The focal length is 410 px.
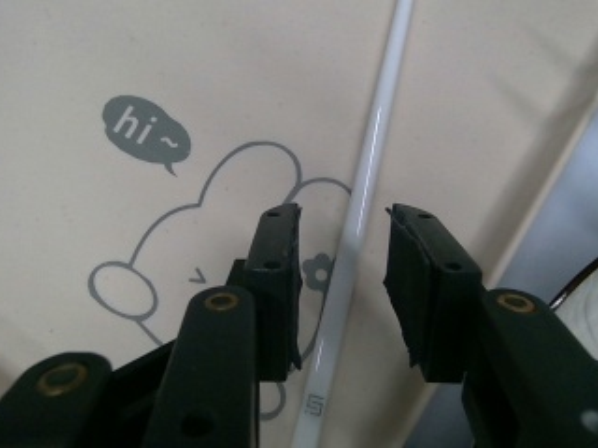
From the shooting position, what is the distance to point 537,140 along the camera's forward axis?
13.2 cm

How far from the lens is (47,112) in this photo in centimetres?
13.2

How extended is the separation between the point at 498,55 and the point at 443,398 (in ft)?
0.378

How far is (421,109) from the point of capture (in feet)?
0.438

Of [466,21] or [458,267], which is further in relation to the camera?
[466,21]

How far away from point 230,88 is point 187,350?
0.320ft

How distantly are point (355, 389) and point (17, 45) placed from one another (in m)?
0.155

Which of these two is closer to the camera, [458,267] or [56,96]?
[458,267]

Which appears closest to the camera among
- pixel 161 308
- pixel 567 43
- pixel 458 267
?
pixel 458 267

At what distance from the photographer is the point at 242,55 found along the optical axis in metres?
0.137

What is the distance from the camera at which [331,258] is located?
0.400 ft

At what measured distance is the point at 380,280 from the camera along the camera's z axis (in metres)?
0.120

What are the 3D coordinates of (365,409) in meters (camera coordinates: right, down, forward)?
(0.019, 0.052, 0.112)

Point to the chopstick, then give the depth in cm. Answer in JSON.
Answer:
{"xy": [376, 140], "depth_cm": 13.0}

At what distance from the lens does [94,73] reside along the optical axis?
13.5 centimetres

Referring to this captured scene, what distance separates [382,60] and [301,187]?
0.053 metres

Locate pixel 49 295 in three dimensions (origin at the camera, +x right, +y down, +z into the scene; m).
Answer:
(-0.073, 0.021, 0.120)

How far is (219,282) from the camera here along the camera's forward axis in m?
0.120
